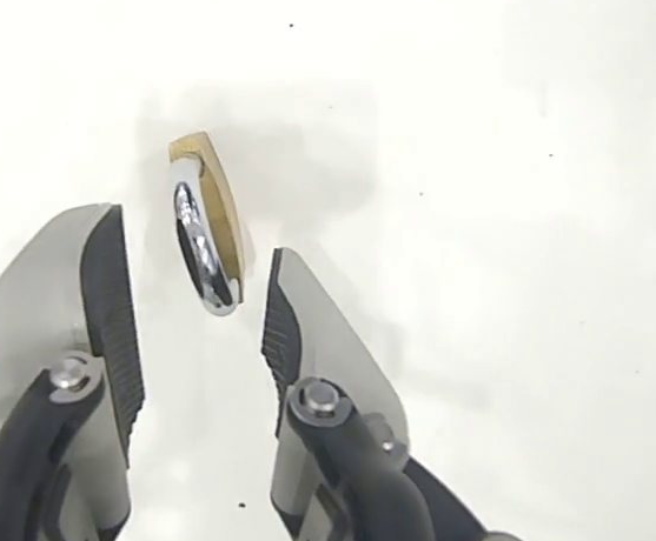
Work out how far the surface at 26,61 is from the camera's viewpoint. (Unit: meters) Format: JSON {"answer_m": 0.15}
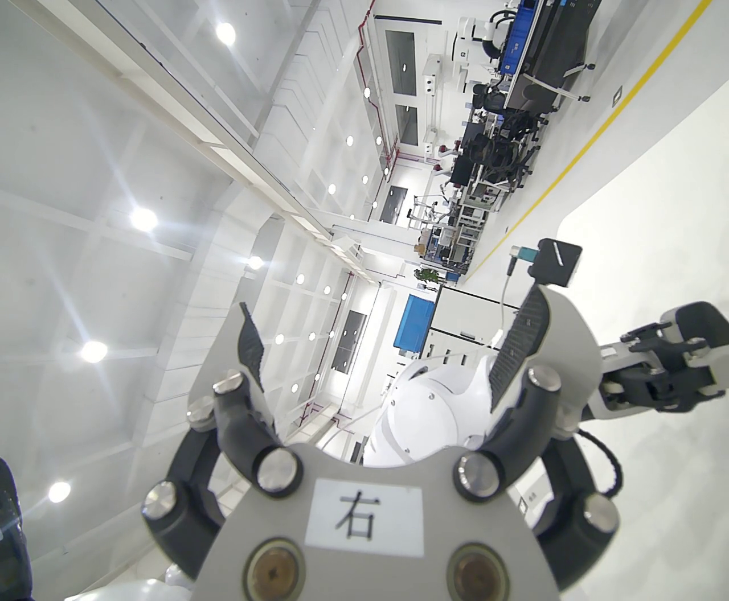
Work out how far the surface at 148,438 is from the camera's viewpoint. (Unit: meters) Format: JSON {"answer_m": 3.52}
